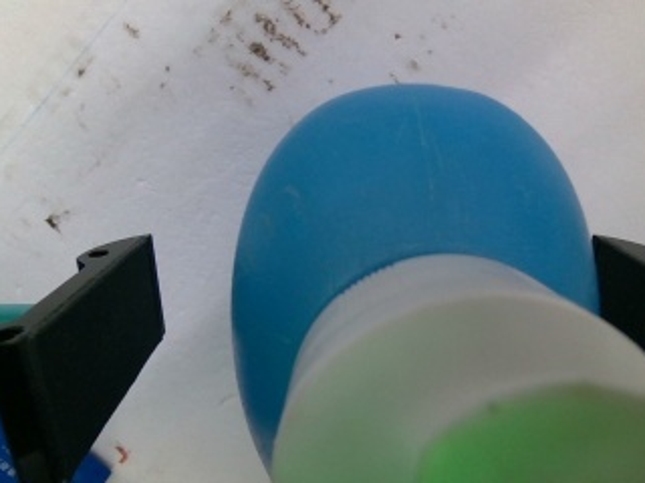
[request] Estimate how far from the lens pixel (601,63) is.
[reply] 20.1 centimetres
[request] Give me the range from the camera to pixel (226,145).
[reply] 21.6 centimetres
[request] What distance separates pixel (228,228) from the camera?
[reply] 22.4 centimetres
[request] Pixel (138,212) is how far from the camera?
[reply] 22.3 centimetres
